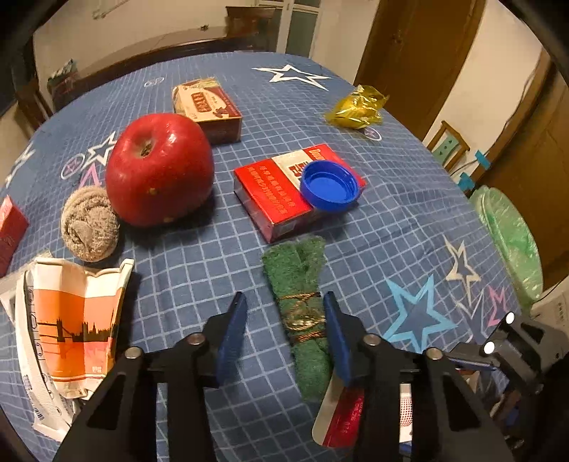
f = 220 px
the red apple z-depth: 10 cm.
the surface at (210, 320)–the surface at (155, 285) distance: 6 cm.
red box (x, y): (277, 192)
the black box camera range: Not in view.
